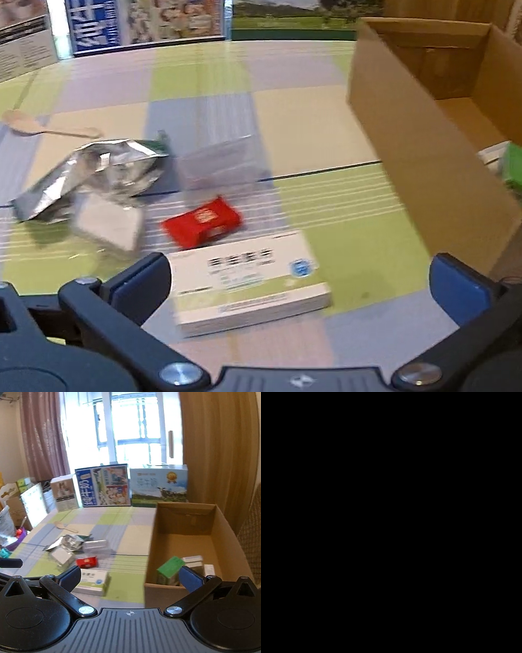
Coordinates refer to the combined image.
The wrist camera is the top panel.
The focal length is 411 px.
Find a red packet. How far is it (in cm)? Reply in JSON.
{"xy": [203, 221], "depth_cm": 36.0}
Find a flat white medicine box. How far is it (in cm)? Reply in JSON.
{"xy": [249, 286], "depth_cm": 30.6}
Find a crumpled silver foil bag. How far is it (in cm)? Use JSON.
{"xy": [91, 176], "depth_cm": 35.9}
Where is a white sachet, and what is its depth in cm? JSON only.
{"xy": [109, 223], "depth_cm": 32.3}
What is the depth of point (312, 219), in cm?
39.5
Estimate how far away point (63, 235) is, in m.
0.347
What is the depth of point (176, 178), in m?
0.421
